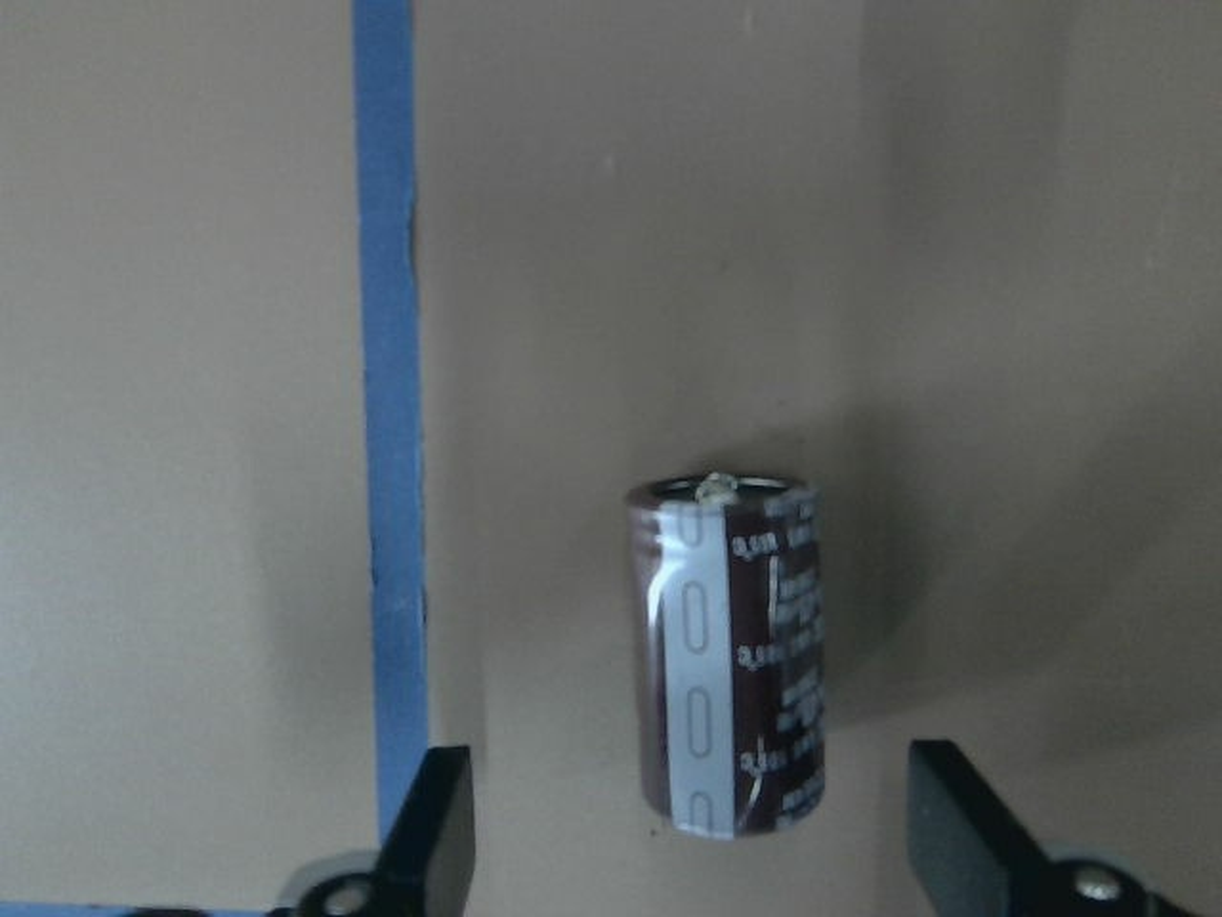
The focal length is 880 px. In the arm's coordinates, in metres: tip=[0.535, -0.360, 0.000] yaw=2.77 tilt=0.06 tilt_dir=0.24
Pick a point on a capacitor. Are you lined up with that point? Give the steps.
Capacitor: at (737, 661)
Where the gripper would land: (684, 770)
Gap right in the picture ≈ 0.007 m
Gap up in the picture ≈ 0.033 m
Picture right, in the arm's axes = (cos(yaw), sin(yaw)) = (cos(2.77), sin(2.77)) = (-0.932, 0.363)
Picture up, in the arm's axes = (-sin(yaw), cos(yaw)) = (-0.363, -0.932)
Move = gap right × picture right + gap up × picture up = 0.007 × (-0.932, 0.363) + 0.033 × (-0.363, -0.932) = (-0.019, -0.028) m
Target = tip + move = (0.535, -0.360) + (-0.019, -0.028) = (0.516, -0.388) m
Distance to move = √((-0.019)² + (-0.028)²) = 0.034 m
Lined up (within 0.02 m)? 0.034 ≥ 0.02, so no
